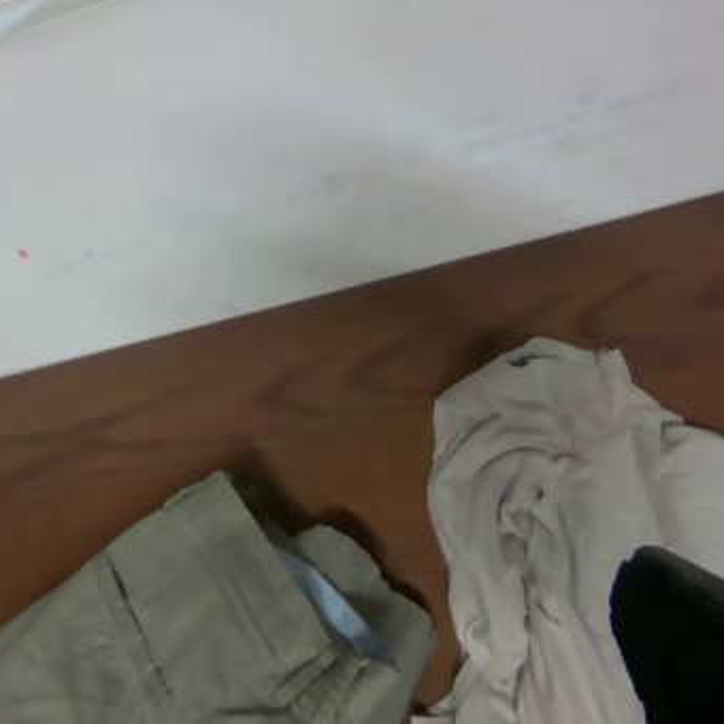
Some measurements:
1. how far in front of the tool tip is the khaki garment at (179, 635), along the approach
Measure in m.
0.257 m
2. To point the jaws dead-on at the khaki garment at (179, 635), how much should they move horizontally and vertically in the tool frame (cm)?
left: 7.4 cm / down: 30.8 cm
